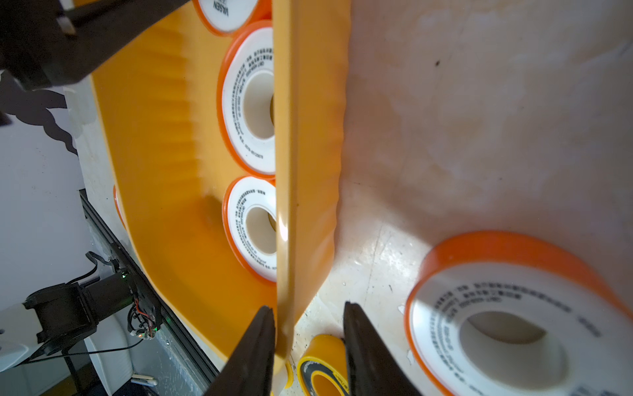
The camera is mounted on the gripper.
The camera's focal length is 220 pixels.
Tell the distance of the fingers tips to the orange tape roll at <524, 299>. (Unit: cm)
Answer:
Around 7.7 centimeters, I'd say.
